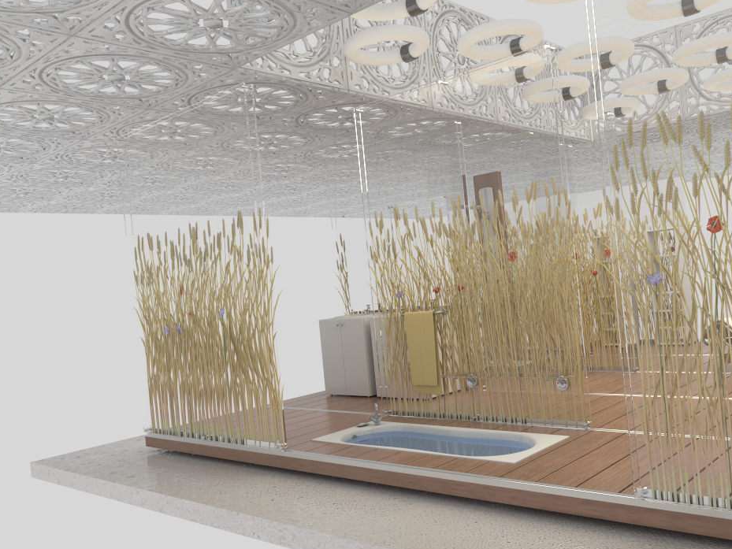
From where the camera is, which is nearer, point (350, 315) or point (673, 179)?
point (673, 179)

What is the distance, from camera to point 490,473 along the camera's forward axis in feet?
12.6

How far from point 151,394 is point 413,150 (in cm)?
302

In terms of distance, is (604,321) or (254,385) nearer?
(254,385)

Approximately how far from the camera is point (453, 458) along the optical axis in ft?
13.9

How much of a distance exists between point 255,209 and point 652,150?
273cm

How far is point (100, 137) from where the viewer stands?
6.80 metres

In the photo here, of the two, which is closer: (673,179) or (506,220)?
(673,179)

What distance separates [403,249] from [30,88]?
3061 mm

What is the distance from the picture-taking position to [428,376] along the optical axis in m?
5.43

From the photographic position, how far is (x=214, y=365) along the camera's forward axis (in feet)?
17.5

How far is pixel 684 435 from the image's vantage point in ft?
9.97

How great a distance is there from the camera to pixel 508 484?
366 centimetres

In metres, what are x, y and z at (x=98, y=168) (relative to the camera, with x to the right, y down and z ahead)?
(-3.18, -1.25, 8.26)

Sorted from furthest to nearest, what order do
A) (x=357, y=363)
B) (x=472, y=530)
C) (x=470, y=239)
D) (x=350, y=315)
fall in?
(x=350, y=315), (x=357, y=363), (x=470, y=239), (x=472, y=530)

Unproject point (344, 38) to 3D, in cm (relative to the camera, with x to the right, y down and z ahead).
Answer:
(-19, -206, 614)

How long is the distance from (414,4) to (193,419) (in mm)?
3559

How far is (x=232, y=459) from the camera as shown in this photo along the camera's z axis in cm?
526

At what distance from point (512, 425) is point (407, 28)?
3123 mm

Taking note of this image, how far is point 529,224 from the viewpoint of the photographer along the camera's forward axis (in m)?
4.87

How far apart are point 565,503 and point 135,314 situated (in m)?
4.05

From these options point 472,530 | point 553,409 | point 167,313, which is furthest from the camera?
point 167,313

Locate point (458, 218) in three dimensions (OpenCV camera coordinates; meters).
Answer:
(0.70, -0.42, 5.27)
